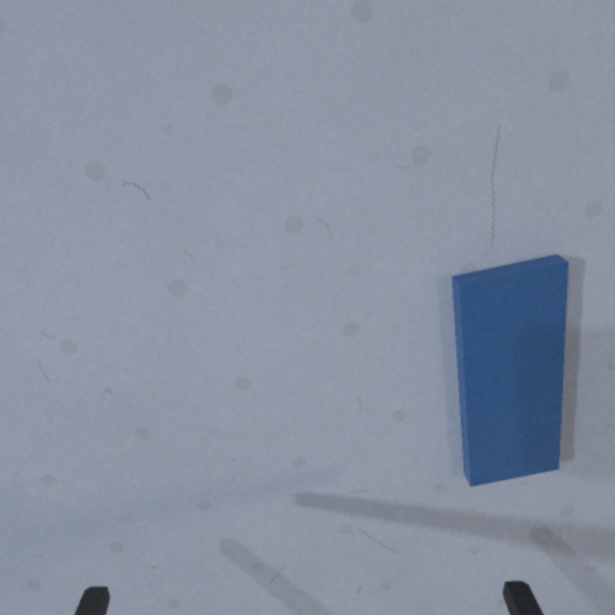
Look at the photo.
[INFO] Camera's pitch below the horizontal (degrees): 63
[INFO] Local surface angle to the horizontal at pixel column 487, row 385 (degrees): 0
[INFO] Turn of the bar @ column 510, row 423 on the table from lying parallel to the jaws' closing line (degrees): 81
